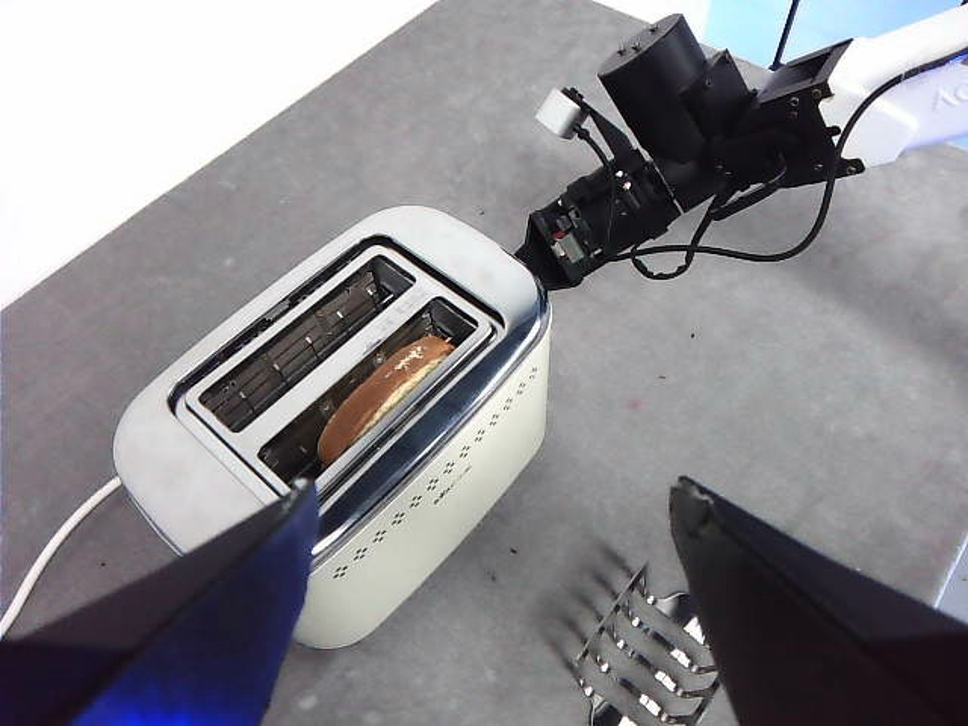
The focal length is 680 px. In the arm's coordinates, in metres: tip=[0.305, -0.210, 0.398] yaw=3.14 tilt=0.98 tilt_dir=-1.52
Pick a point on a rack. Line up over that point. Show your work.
Rack: at (643, 666)
Where the gripper would land: below the image
Offset right in the image ≈ 0.070 m
Offset up in the image ≈ 0.049 m
Image right, in the arm's axes = (cos(yaw), sin(yaw)) = (cos(3.14), sin(3.14)) = (-1.000, 0.002)
Image up, in the arm's axes = (-sin(yaw), cos(yaw)) = (-0.002, -1.000)
Move = offset right × image right + offset up × image up = 0.070 × (-1.000, 0.002) + 0.049 × (-0.002, -1.000) = (-0.070, -0.049) m
Goal = tip + move = (0.305, -0.210) + (-0.070, -0.049) = (0.235, -0.259) m
Distance to move = √((-0.070)² + (-0.049)²) = 0.085 m
Lined up already (within 0.02 m)? 0.085 ≥ 0.02, so no
